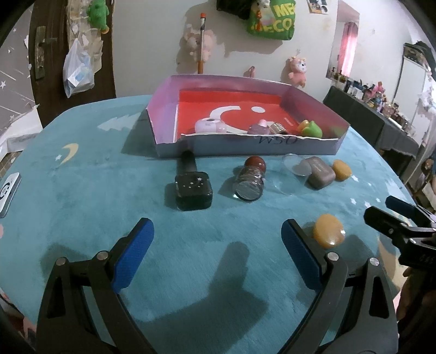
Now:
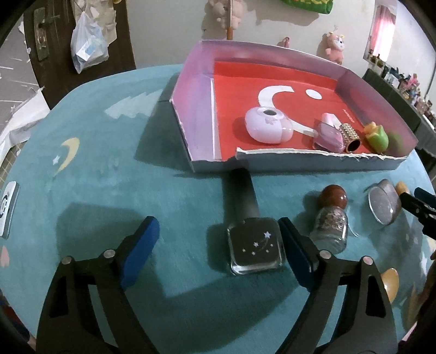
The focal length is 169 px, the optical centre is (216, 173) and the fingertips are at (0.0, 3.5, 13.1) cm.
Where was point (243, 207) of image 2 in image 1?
[187, 169]
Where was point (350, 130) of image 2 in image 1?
[280, 126]
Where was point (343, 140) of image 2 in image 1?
[269, 133]
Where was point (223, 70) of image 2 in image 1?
[186, 97]
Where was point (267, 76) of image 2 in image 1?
[221, 99]
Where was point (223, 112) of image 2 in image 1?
[182, 126]
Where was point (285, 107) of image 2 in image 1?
[229, 120]
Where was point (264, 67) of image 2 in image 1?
[220, 93]
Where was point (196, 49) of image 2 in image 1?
[165, 82]
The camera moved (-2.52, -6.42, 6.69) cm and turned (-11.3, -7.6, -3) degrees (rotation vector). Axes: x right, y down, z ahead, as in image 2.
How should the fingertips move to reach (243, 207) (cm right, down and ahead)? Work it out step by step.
Match in image 1: (187, 169)
Lens distortion: small
With the camera's turn undone = (187, 169) rotated by (11.3, 7.6, 3) degrees = (210, 134)
Shift in y = 134 - 207 = -73 px
Pixels from centre = 134 - 173 = -39 px
Depth = (focal length × move down - pixels from centre × move ahead) / shift = (169 × (-6.42) - (-39) × 6.69) / (-73) = (-1084.98 - (-260.91)) / (-73) = -824.07 / (-73) = 11.3 cm
Right of the camera ≈ 1.9 cm
Down from the camera ≈ 2.4 cm
Offset = (right, down, depth) - fingertips = (1.9, 2.4, 11.3) - (0.0, 3.5, 13.1) = (1.9, -1.1, -1.8) cm
Between the fingers? maybe
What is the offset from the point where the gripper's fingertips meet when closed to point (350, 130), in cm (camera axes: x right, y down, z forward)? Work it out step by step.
Match in image 1: (280, 126)
Lens distortion: too large to triangulate
Estimated depth ≈ 15.4 cm
Right of the camera ≈ 16.6 cm
Down from the camera ≈ -5.3 cm
Offset = (right, down, depth) - fingertips = (16.6, -5.3, 15.4) - (0.0, 3.5, 13.1) = (16.6, -8.8, 2.3) cm
Between the fingers? no
